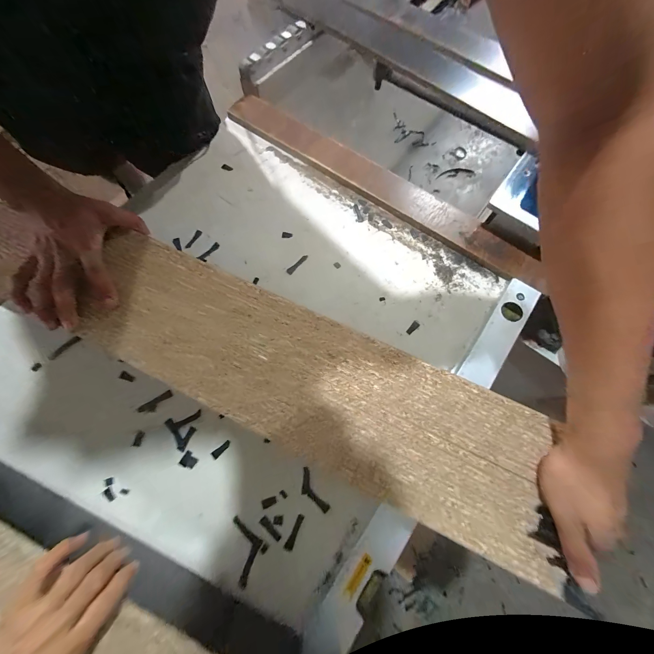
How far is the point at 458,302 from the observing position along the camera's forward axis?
0.466 metres

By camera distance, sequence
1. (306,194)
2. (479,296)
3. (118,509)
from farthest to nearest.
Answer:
(306,194)
(479,296)
(118,509)

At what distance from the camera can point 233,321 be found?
356 mm

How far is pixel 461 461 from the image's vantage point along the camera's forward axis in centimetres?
29.9

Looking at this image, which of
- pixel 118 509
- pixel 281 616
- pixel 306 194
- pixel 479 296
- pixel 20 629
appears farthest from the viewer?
pixel 306 194

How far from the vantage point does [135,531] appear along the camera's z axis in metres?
0.368

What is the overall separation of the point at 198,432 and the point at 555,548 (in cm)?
43.3

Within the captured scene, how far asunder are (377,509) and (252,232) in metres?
0.479

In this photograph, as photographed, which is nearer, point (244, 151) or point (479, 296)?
point (479, 296)

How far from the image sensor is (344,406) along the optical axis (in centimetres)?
32.1

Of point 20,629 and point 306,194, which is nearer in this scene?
point 20,629

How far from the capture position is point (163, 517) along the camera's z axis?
37.2 centimetres

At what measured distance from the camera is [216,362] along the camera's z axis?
13.40 inches

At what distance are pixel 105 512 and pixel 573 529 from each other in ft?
1.762

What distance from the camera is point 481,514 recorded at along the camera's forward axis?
0.283 m

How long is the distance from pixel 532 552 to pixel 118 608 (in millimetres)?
399

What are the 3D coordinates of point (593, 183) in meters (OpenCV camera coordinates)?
(0.206, -0.111, 0.216)

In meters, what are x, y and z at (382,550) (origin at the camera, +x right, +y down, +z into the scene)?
(0.068, 0.274, 0.343)

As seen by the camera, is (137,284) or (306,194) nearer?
(137,284)

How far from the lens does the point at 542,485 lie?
28.1 cm

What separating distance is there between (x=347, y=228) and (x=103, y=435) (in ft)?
1.665

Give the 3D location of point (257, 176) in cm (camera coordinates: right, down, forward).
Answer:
(-13.6, -29.5, 54.9)

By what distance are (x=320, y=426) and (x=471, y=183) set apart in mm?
1708
